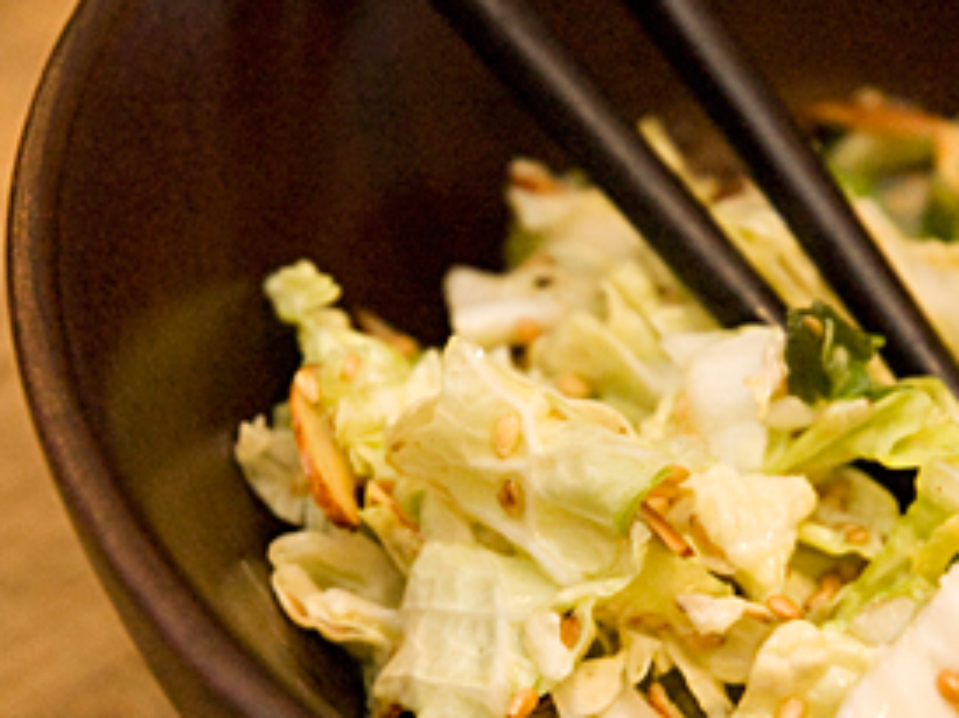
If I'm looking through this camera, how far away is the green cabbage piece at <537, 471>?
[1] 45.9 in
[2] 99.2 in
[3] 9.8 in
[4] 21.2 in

3

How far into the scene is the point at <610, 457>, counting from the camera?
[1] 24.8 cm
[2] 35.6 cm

1

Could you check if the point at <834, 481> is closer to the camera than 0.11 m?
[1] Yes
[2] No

2

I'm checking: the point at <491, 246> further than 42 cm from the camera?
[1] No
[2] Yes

1

